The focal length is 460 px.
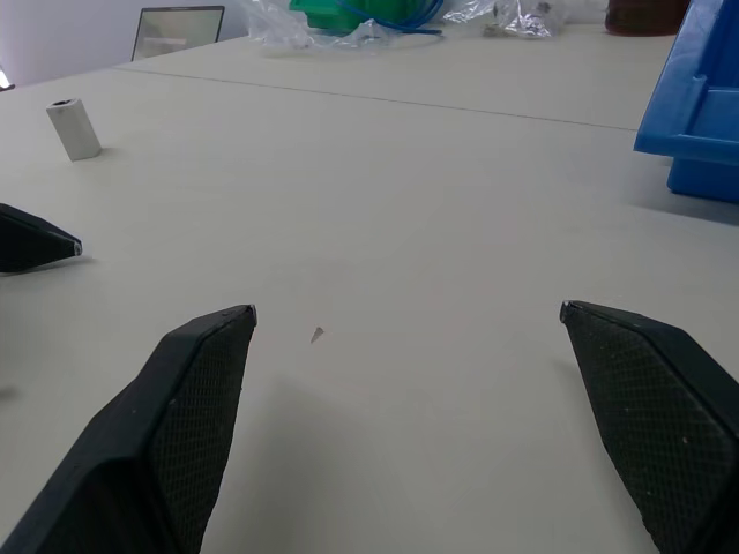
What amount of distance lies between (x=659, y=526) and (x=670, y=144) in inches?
5.87

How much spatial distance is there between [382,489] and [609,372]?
53 mm

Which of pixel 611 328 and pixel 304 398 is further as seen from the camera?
pixel 304 398

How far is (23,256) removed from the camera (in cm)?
18.4

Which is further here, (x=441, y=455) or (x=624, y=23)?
(x=624, y=23)

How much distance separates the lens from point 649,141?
170mm

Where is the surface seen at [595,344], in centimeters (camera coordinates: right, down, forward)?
(4.6, 1.3, 8.9)

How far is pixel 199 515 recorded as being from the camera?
0.222ft

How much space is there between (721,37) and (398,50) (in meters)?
0.404

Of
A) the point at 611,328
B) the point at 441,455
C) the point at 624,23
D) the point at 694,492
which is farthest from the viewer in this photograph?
the point at 624,23

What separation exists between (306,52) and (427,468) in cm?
58.7

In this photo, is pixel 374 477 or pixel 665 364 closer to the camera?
pixel 665 364

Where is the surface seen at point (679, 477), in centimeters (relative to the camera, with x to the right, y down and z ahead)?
(4.5, 2.8, 6.4)

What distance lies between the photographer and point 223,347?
8.1cm

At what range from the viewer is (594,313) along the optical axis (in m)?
0.090

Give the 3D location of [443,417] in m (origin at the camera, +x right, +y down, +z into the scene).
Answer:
(0.020, 0.035, 0.114)

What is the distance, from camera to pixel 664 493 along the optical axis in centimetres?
6.6

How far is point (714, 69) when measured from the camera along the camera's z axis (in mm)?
198

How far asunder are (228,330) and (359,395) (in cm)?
5.0

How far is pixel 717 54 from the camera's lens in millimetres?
191

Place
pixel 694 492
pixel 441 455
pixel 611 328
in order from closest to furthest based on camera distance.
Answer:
pixel 694 492, pixel 611 328, pixel 441 455

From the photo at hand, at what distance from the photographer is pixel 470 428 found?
0.360 ft
